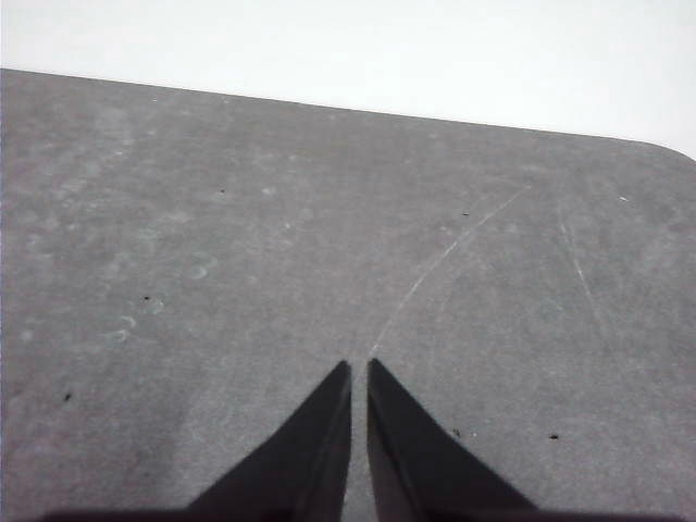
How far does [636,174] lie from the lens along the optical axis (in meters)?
0.604

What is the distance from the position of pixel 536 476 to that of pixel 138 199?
1.158 feet

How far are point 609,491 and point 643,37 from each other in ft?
1.875

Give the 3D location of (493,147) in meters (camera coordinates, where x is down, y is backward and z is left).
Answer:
(-0.144, -0.628, -0.175)

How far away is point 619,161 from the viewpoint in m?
0.636

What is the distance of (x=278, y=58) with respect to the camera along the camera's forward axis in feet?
2.040

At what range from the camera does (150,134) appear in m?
0.524

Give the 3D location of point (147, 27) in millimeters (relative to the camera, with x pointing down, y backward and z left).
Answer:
(-284, -604, 256)

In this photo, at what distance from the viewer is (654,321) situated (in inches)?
14.03

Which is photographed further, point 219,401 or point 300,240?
point 300,240

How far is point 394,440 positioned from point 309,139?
0.520 meters

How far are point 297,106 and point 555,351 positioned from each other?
1.599 ft

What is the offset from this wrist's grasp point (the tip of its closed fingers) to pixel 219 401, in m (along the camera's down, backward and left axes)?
(0.043, -0.128, 0.071)

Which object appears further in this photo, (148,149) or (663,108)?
(663,108)

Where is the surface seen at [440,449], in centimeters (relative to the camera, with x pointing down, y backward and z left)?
(3.1, -8.0, -1.4)

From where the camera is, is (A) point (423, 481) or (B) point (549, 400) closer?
(A) point (423, 481)

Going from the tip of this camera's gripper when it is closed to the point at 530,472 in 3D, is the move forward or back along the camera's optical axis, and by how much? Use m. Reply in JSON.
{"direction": "forward", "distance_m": 0.117}

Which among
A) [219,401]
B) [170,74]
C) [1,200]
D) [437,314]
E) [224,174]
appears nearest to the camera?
[219,401]

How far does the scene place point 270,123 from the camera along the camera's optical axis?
0.601 m

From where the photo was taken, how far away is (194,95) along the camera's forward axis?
0.651m

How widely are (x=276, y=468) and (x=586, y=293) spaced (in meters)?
0.353

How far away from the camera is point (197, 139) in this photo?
52.8cm

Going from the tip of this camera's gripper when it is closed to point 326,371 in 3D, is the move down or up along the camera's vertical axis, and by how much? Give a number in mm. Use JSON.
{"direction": "down", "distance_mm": 34}

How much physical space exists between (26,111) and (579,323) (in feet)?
1.912

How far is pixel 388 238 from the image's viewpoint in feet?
1.333

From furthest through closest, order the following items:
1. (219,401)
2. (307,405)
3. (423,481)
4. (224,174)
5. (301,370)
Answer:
(224,174) → (301,370) → (219,401) → (307,405) → (423,481)

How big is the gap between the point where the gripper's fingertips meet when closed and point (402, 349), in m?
0.180
